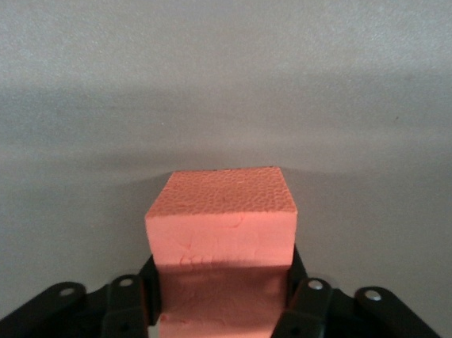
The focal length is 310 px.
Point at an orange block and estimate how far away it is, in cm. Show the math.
Position in the image: (221, 226)
Opposite edges: (152, 252), (292, 252)
Size in the image = 292 − 152 = 140 px
Real size ≈ 5.7 cm
Depth = focal length × real size / size in the image = 310 × 5.7 / 140 = 12.6 cm
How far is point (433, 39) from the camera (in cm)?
15.8
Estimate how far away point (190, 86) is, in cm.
16.0
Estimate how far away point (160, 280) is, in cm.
12.9
